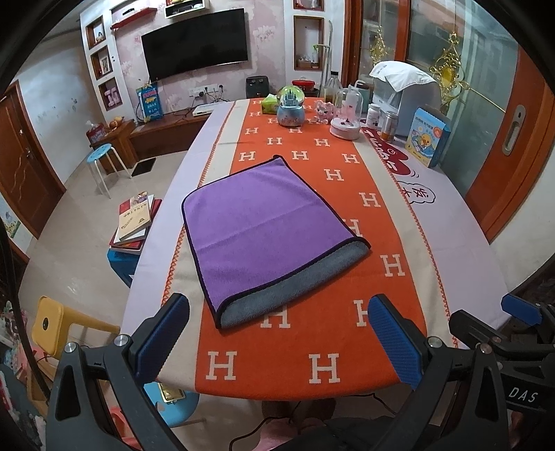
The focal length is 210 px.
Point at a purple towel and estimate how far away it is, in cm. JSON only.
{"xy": [257, 222], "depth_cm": 42.4}
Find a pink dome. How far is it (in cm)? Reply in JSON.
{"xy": [345, 115], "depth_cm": 60.0}
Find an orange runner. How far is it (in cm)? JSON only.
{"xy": [347, 347], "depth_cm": 27.8}
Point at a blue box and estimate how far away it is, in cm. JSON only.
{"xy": [427, 137], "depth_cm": 51.6}
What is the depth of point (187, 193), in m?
0.498
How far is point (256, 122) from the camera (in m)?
0.736
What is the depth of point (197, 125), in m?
1.838
